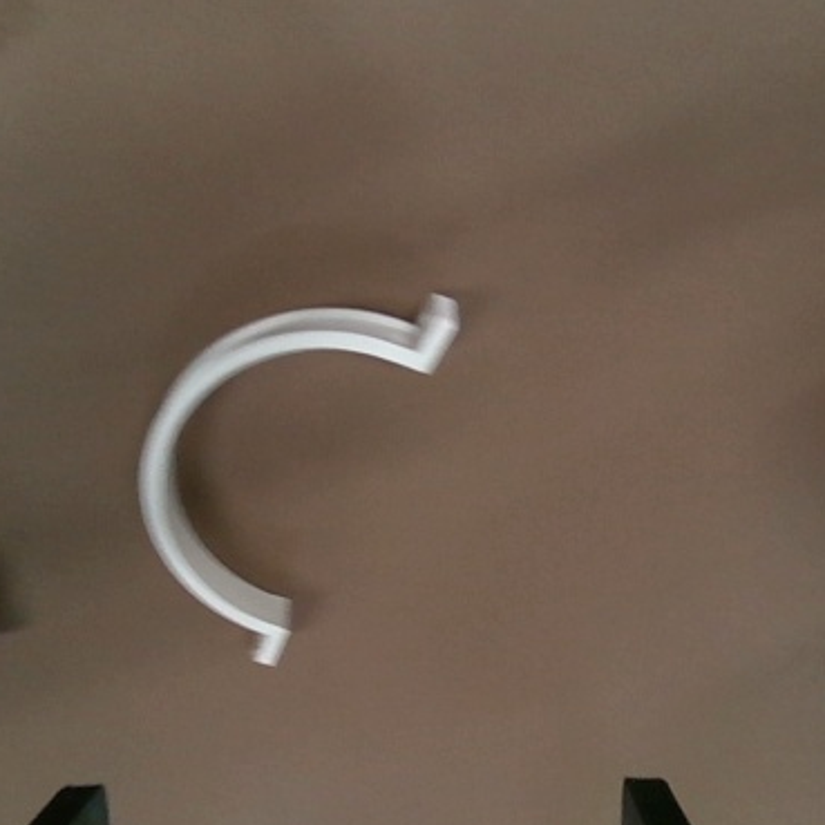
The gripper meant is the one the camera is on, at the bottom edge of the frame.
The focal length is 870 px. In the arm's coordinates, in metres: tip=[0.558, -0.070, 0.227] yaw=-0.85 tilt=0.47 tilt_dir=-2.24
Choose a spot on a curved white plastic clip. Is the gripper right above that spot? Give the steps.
Curved white plastic clip: at (376, 336)
Going straight down, the gripper lands at: (349, 347)
Error right in the picture ~ 0.012 m
Error up in the picture ~ 0.003 m
Picture right, in the arm's axes = (cos(yaw), sin(yaw)) = (cos(-0.85), sin(-0.85)) = (0.660, -0.751)
Picture up, in the arm's axes = (-sin(yaw), cos(yaw)) = (0.751, 0.660)
Move = error right * picture right + error up * picture up = 0.012 * (0.660, -0.751) + 0.003 * (0.751, 0.660) = (0.010, -0.007) m
New position = tip + move = (0.558, -0.070) + (0.010, -0.007) = (0.568, -0.077) m
Length of the move = sqrt(0.010**2 + (-0.007)**2) = 0.012 m
Lined up (within 0.02 m)? 0.012 < 0.02, so yes
